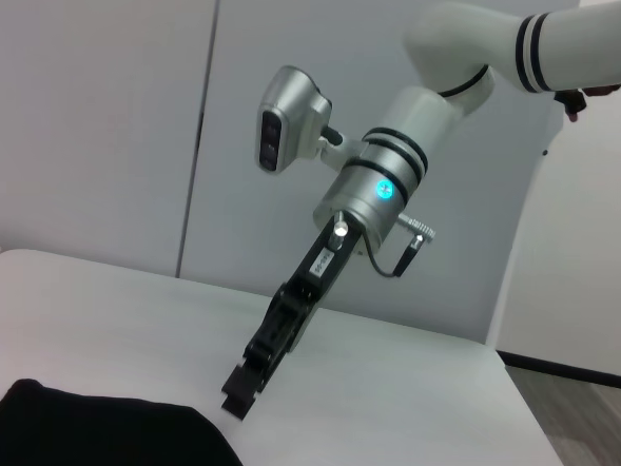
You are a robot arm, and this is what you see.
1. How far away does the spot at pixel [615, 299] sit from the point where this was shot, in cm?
Looking through the camera, the spot at pixel [615, 299] is about 222.2 centimetres away.
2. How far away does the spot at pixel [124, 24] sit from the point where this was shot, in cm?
Looking through the camera, the spot at pixel [124, 24] is about 69.9 centimetres away.
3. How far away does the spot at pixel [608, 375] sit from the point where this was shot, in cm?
Looking through the camera, the spot at pixel [608, 375] is about 228.6 centimetres away.
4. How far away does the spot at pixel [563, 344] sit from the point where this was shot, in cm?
Looking through the camera, the spot at pixel [563, 344] is about 226.7 centimetres away.
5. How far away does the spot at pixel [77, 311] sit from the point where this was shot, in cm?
Looking through the camera, the spot at pixel [77, 311] is about 61.4 centimetres away.
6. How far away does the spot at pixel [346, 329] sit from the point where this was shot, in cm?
Looking through the camera, the spot at pixel [346, 329] is about 71.0 centimetres away.
